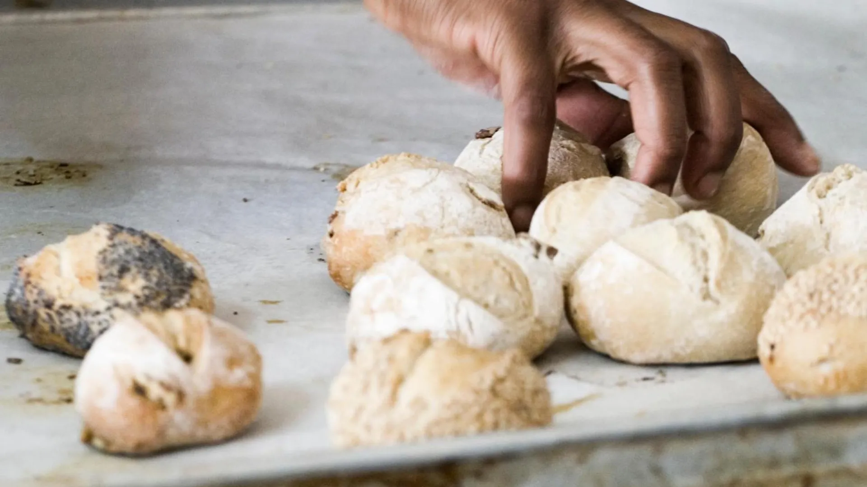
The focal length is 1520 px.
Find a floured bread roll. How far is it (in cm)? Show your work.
Pixel: (433, 392)
Edge pixels: (329, 397), (546, 387)
Size in the image = sqrt((546 - 329)^2 + (397 - 387)^2) = 217 px
Real size: about 8.0 cm
Depth = focal length * real size / size in the image = 1520 * 8.0 / 217 = 56.0 cm
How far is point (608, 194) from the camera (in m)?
0.723
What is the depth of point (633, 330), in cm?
66.1
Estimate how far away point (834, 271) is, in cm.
61.5
